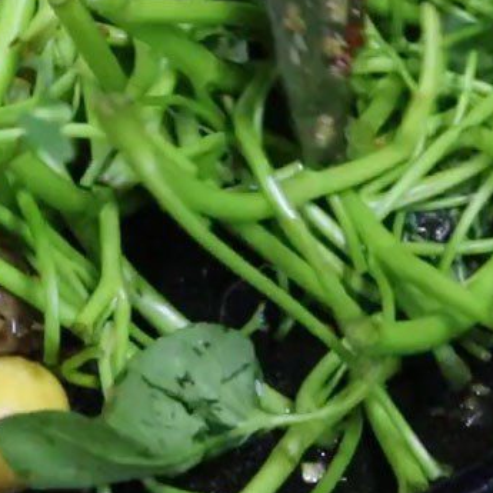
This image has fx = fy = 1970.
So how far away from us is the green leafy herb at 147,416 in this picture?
35.6 centimeters.
